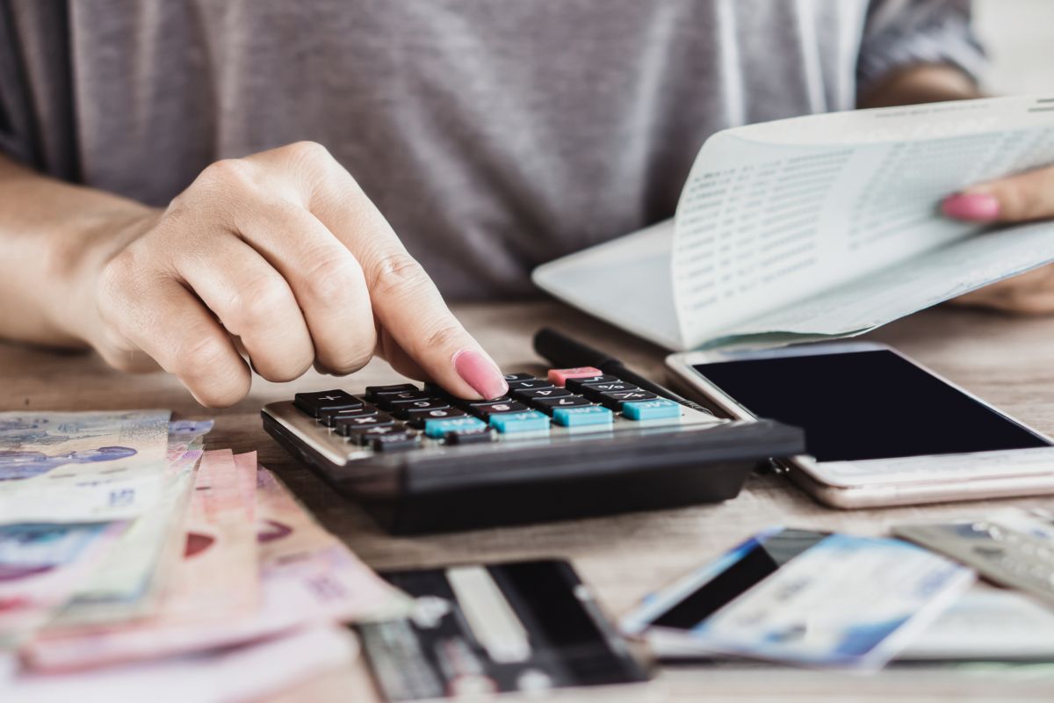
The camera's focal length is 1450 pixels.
The camera's distance to the point at (x=410, y=279) comes out to 49 centimeters.
The distance from the camera to the banknote at (x=281, y=579) is 35 centimeters.
The camera depth at the calculator at (x=520, y=448) is 38 centimeters.
The camera is separated from the black pen at (x=597, y=360) by 53 centimeters.
Checking the point at (x=1, y=91) against the plus sign key at (x=325, y=402), the farther from the camera turns out to be the point at (x=1, y=91).
A straight line from the banknote at (x=281, y=579) to the black pen at (x=597, y=360) would be 21 centimeters long.
Relative to the camera, the point at (x=228, y=299) sits at a depth of 46 centimeters.
The point at (x=325, y=250) is at a depth of 46 centimeters.
